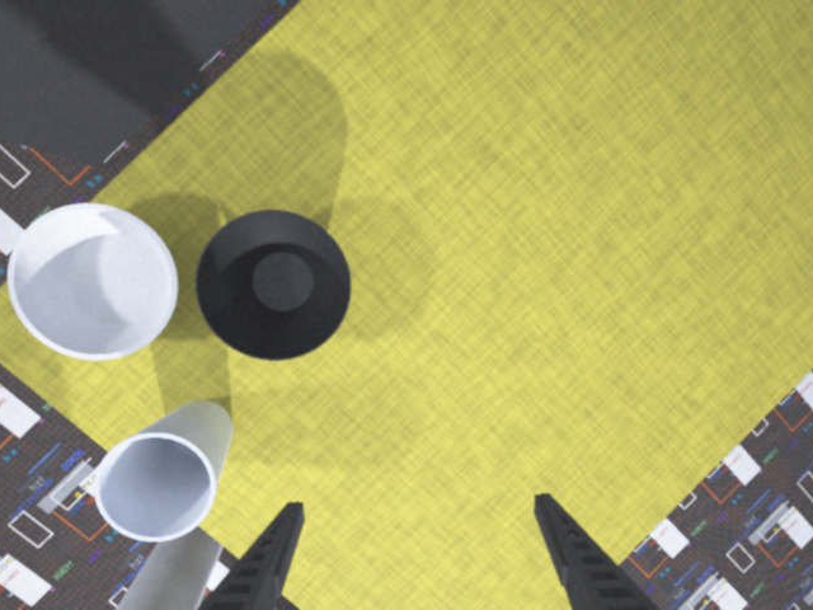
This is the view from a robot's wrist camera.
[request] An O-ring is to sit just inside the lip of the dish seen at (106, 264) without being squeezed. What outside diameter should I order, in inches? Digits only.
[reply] 4.4
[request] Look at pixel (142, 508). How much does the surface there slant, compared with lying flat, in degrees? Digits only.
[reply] 84
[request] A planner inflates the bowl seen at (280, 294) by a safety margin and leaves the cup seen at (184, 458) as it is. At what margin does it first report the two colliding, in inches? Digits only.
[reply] 2.4
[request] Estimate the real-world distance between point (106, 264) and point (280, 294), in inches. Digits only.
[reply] 5.7
